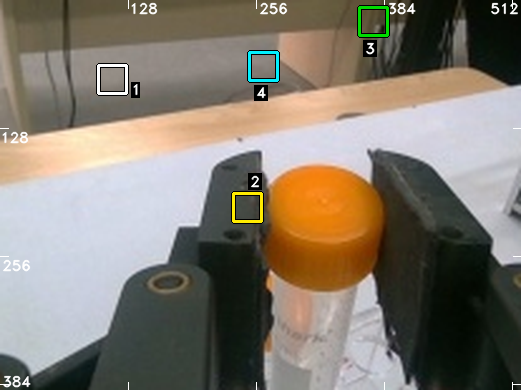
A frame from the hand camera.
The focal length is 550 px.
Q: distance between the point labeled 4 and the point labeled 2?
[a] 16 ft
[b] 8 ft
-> [b]
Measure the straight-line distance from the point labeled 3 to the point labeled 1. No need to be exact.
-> 3 ft
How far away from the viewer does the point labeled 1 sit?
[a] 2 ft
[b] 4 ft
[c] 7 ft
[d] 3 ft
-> [c]
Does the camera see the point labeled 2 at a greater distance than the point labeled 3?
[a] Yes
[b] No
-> [b]
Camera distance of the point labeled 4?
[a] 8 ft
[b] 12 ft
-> [a]
